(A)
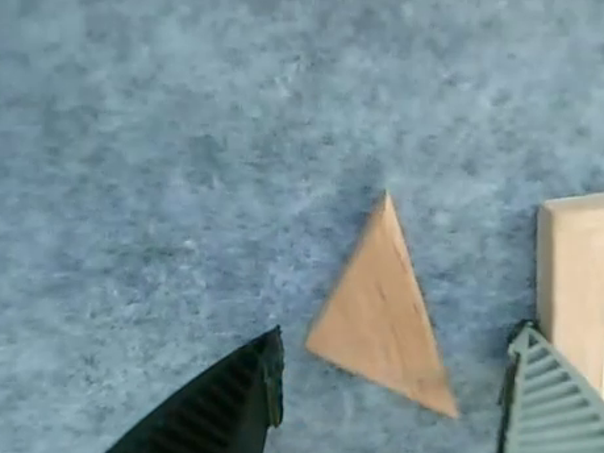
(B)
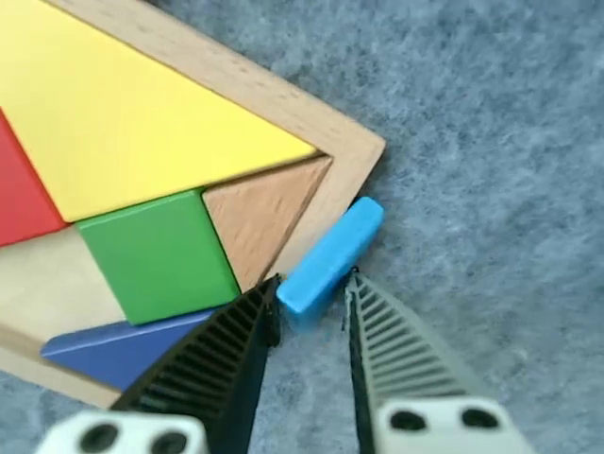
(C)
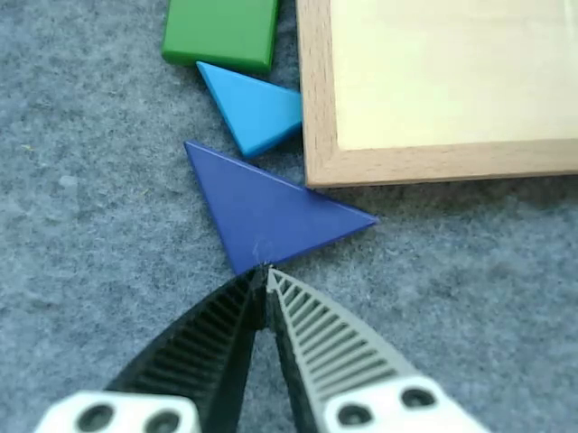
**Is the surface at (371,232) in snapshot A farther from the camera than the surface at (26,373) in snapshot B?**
nope

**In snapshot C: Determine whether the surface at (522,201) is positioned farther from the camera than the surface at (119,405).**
yep

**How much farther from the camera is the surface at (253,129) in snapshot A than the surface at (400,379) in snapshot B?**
2.2 centimeters

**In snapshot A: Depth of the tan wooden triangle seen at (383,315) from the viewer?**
around 11.0 centimeters

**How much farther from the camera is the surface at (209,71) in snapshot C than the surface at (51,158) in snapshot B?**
2.5 centimeters

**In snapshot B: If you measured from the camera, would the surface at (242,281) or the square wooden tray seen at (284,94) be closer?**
the square wooden tray seen at (284,94)

